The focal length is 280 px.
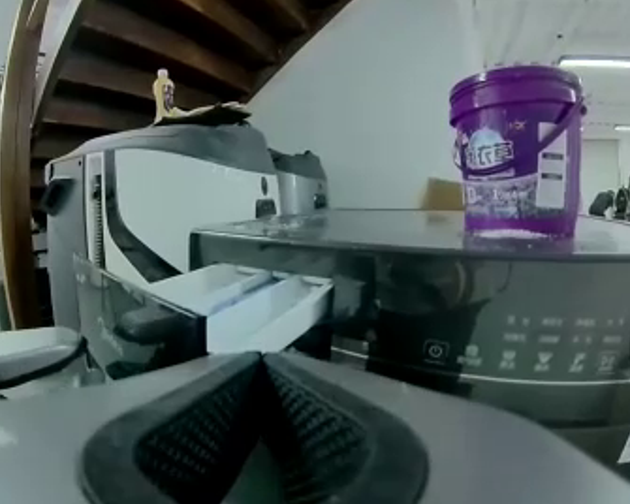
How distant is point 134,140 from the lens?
0.524m

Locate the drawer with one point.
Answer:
(236, 290)

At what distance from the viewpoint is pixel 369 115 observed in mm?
1511

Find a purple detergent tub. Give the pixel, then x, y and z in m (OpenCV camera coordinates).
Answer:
[516,153], at (0.208, -0.093, 0.256)

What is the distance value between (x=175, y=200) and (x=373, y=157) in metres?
1.273

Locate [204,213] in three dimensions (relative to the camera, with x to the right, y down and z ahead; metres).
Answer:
(-0.235, -0.080, 0.566)

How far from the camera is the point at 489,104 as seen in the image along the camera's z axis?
0.258 m

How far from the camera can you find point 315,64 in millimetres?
1539

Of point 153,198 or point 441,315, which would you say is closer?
point 441,315

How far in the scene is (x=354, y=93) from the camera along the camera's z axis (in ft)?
4.943

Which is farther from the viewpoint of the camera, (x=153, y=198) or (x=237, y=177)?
(x=237, y=177)

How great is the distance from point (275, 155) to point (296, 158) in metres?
0.105

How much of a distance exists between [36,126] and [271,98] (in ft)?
4.600

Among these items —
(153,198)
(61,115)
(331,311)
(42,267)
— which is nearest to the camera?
(331,311)

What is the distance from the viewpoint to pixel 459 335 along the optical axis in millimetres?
208

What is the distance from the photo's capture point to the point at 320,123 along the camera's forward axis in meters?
1.614

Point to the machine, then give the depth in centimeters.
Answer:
(504, 284), 19.1 centimeters

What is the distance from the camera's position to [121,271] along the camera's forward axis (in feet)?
1.816

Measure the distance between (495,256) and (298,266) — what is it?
156mm

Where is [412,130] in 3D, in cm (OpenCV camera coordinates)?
(55.4, -64.8, 146.1)
